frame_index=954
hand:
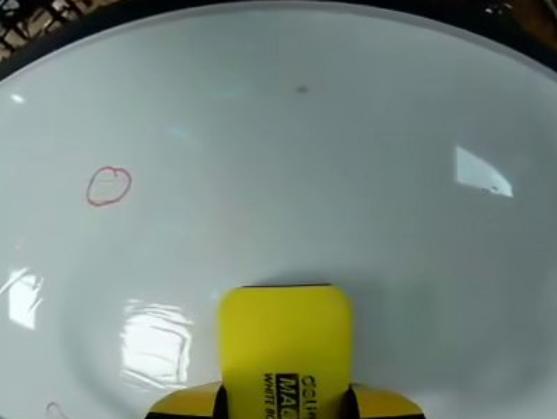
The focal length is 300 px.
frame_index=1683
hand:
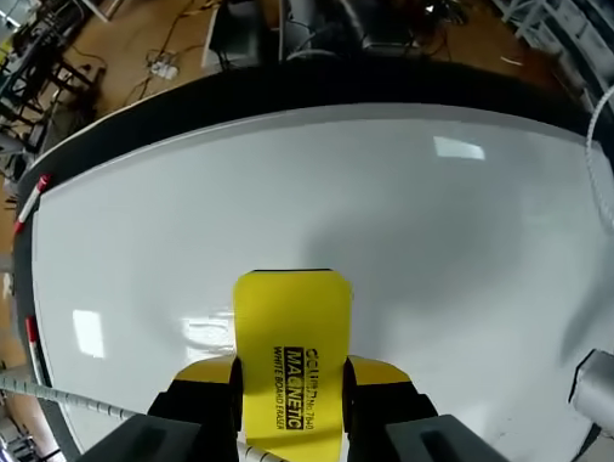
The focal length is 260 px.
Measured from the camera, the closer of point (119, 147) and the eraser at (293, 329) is the eraser at (293, 329).
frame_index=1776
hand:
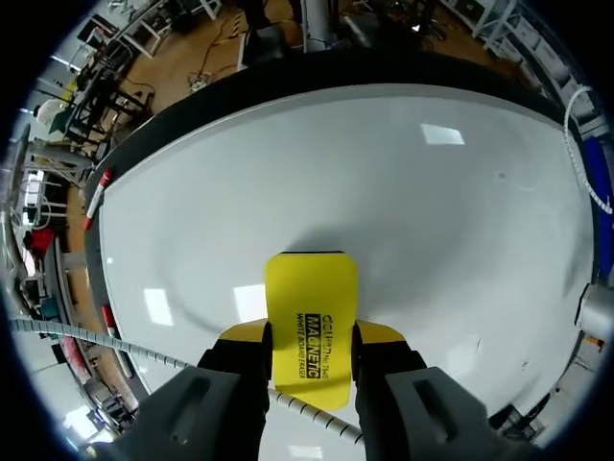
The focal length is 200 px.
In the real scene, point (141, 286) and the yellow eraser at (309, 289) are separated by 204 millimetres, point to point.
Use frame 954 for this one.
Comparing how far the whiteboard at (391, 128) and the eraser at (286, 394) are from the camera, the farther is the whiteboard.
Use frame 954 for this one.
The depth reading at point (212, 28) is 178 millimetres.
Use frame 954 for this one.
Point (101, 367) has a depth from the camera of 126 millimetres.
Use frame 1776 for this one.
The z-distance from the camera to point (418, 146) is 127 millimetres.
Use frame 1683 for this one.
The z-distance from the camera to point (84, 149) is 212 millimetres.
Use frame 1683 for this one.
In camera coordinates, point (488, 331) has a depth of 160 millimetres.
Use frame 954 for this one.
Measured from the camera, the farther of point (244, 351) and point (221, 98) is point (221, 98).
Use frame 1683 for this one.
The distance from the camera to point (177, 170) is 194 millimetres.
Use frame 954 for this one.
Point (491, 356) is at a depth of 106 millimetres.
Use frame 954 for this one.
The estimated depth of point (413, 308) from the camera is 118 millimetres.
